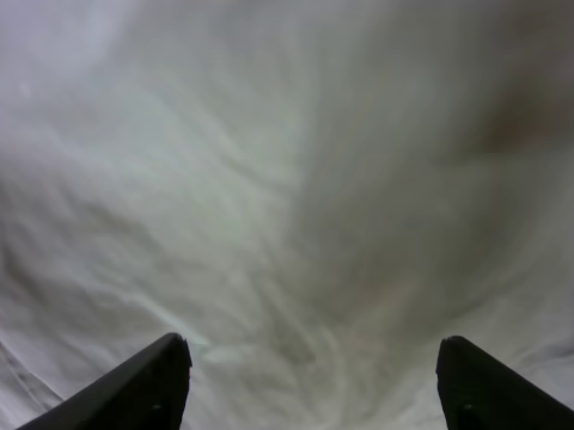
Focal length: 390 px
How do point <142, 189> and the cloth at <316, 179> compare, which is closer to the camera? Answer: the cloth at <316, 179>
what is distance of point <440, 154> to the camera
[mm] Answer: 132mm
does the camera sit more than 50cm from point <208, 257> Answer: no
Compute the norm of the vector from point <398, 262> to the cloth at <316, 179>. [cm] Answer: 4.8cm
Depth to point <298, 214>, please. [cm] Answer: 16.3cm
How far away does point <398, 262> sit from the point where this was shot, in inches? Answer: 6.2in
